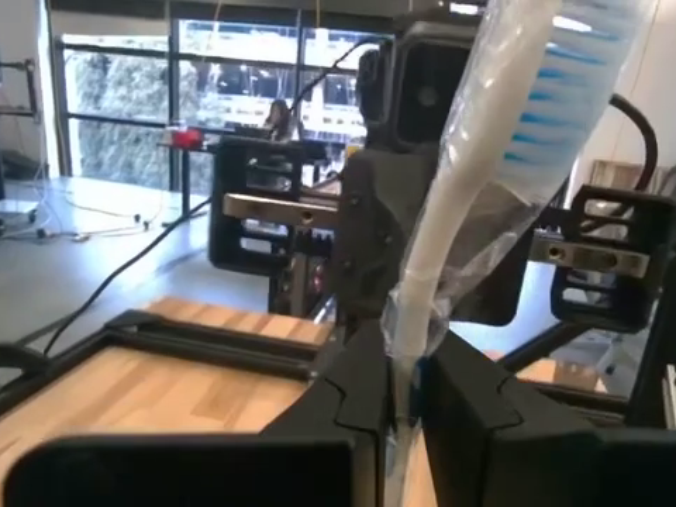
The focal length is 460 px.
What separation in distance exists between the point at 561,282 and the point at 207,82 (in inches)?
181.28

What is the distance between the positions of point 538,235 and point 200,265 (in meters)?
3.317

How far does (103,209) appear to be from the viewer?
431.2 centimetres

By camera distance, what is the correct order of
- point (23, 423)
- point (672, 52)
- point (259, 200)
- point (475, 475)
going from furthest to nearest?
point (672, 52), point (23, 423), point (259, 200), point (475, 475)

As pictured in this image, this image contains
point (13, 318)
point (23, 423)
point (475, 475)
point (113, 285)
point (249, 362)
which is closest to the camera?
point (475, 475)

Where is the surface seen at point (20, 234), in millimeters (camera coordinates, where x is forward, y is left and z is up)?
(3614, 2435, 145)

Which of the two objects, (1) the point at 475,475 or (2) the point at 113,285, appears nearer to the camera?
(1) the point at 475,475

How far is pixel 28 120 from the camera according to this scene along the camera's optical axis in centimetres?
409.8

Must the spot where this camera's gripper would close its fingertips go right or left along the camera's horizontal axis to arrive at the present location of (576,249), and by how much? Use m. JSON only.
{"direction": "right", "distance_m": 0.079}

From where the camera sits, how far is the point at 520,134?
0.083 metres

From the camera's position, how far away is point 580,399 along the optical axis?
1.901 feet

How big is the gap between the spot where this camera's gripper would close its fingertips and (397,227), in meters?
0.063

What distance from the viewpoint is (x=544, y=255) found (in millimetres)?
178

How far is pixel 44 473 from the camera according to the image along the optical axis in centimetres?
3.6

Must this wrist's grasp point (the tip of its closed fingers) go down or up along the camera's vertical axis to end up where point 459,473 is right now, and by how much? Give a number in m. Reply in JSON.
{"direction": "down", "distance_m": 0.017}

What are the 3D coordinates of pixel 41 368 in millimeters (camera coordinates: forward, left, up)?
(561, 355, -138)

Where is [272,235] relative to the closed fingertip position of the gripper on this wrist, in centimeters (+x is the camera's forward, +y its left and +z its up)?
(9.1, 4.4, 2.8)

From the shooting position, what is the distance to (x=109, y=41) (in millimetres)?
4387

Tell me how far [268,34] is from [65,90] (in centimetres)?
213.3

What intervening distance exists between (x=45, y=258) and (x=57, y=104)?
2117mm

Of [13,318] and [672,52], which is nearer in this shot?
[13,318]

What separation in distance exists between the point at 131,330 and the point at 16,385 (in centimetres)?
16.3

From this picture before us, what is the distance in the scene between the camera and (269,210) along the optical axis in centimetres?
18.9

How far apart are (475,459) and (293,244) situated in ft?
0.462

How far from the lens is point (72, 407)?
0.528 metres

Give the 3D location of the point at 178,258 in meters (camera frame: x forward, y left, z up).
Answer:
(3.408, 1.164, -0.037)

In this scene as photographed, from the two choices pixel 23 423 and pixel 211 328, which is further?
pixel 211 328
